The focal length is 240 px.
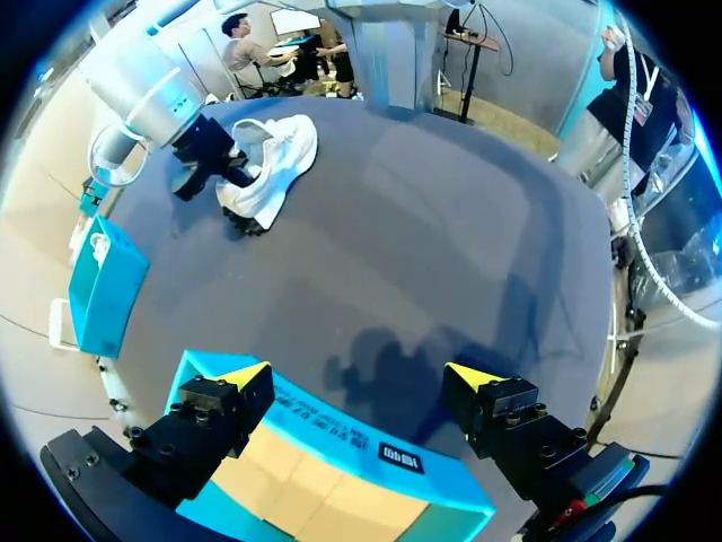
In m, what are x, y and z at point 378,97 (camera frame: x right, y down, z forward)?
(0.077, -0.703, 0.745)

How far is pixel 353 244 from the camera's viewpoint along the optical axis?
377 mm

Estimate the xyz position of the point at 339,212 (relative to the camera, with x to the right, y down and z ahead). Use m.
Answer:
(-0.034, -0.110, 0.400)

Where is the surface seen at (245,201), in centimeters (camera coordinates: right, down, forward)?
(-18.6, -12.3, 34.6)

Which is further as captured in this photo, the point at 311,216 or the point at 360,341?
the point at 311,216

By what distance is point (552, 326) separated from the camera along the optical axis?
29.0 centimetres

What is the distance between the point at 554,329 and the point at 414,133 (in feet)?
1.561

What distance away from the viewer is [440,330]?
318mm

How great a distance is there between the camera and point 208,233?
43.1cm

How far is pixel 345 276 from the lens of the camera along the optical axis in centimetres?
36.1

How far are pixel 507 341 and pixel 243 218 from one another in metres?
0.473

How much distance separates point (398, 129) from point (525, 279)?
0.406 m

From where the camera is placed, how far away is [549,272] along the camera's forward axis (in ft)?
1.045

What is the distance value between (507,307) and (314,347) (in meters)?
0.297

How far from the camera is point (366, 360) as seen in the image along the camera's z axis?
0.317 metres

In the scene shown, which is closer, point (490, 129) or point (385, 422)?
point (385, 422)

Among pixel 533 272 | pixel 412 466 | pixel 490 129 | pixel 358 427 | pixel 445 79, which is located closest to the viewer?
pixel 412 466

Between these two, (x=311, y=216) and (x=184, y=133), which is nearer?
(x=184, y=133)

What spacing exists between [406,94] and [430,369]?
3.078 feet

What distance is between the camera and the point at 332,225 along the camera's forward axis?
39.3 cm

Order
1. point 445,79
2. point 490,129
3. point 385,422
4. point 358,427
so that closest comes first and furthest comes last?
point 358,427, point 385,422, point 490,129, point 445,79

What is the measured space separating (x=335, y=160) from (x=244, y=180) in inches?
7.61

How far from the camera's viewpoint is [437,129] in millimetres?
449
